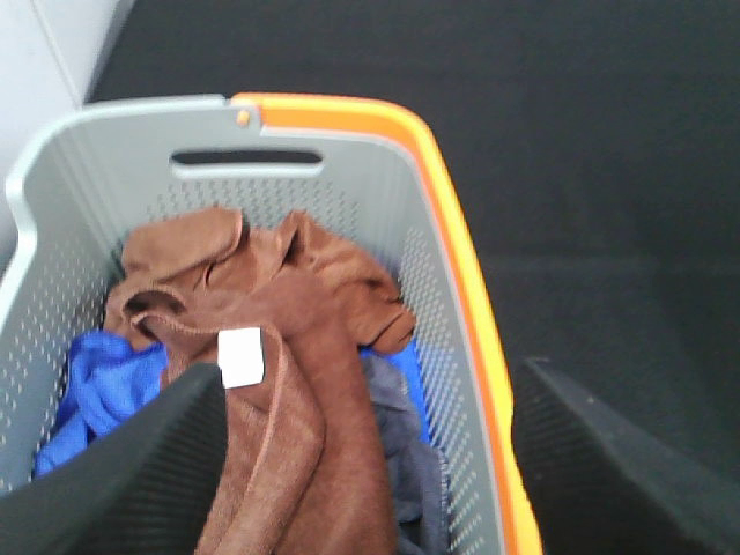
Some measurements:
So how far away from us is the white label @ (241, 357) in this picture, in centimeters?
Roughly 35.0 centimeters
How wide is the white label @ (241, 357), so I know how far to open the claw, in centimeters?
Roughly 2.7 centimeters
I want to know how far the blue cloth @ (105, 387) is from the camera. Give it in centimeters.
Roughly 36.9 centimeters
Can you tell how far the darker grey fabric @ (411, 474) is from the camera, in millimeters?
Roughly 353 millimeters
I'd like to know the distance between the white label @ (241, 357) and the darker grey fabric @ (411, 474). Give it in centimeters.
Roughly 12.7 centimeters
